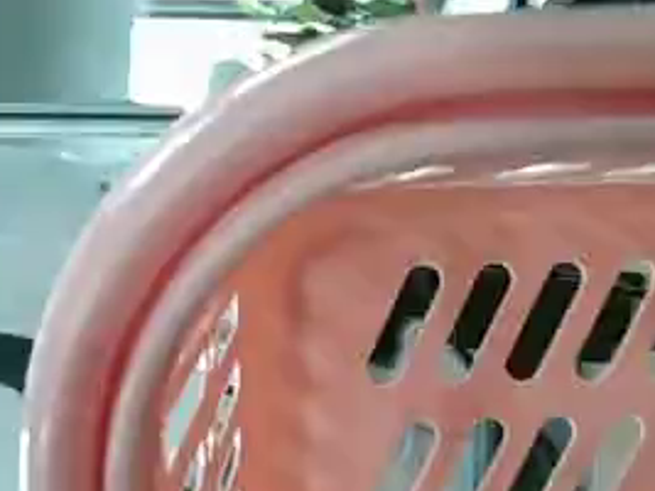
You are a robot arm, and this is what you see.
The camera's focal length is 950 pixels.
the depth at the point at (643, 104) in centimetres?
9.5 cm
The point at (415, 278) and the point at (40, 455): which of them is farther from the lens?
the point at (415, 278)
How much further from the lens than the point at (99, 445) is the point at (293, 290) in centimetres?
15.8 cm
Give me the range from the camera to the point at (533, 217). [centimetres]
25.0 cm
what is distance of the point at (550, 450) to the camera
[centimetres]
27.7 cm
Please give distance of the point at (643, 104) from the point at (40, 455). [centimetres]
6.8 cm
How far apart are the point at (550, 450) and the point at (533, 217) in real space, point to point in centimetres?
7.2 cm
